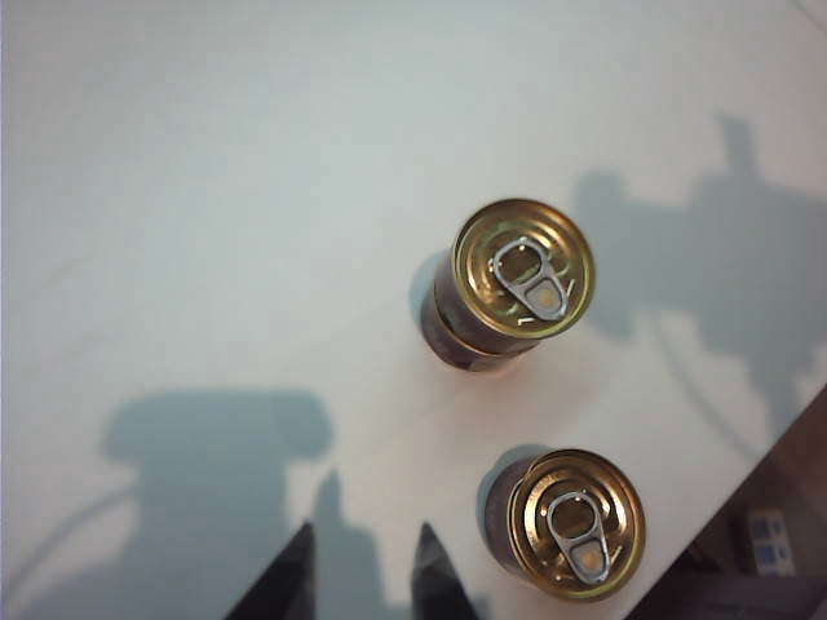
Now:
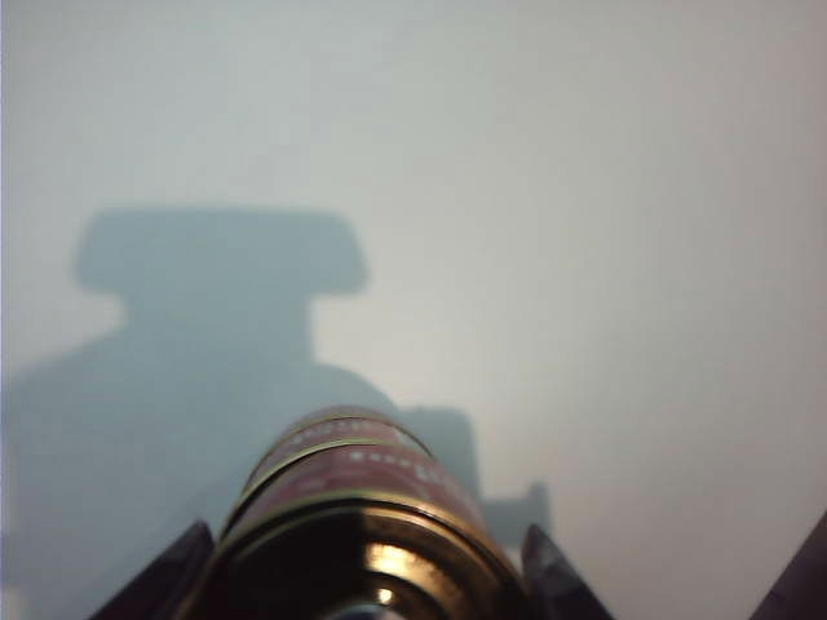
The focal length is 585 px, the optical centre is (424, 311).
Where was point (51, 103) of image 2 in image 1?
[335, 84]
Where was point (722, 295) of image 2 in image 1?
[732, 249]
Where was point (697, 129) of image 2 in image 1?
[713, 151]
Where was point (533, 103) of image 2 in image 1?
[609, 122]
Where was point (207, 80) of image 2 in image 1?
[421, 85]
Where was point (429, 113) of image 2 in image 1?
[546, 118]
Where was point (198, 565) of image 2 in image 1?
on the gripper
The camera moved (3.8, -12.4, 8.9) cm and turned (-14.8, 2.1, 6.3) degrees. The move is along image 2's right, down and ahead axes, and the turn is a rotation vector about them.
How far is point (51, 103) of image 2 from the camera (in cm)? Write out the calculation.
In image 1: (335, 84)
Lens distortion: small
Without the rotation = (335, 84) rotated by (14.8, -2.1, -6.3) degrees = (260, -101)
Parallax in x = 260 - 51 = 209 px
Pixels from centre = 260 - 424 = -164 px
Depth = (focal length · move right - pixels from centre · move ahead) / parallax = (585 · 3.8 - (-164) · 8.9) / 209 = (2223 - (-1459.6)) / 209 = 3682.6 / 209 = 17.6 cm
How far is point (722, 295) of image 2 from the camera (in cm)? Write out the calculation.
In image 1: (732, 249)
Lens distortion: small
Without the rotation = (732, 249) rotated by (14.8, -2.1, -6.3) degrees = (708, 56)
Parallax in y = 56 - 295 = -239 px
Pixels from centre = 56 - 311 = -255 px
Depth = (focal length · move down - pixels from centre · move ahead) / parallax = (585 · (-12.4) - (-255) · 8.9) / (-239) = (-7254 - (-2269.5)) / (-239) = -4984.5 / (-239) = 20.9 cm
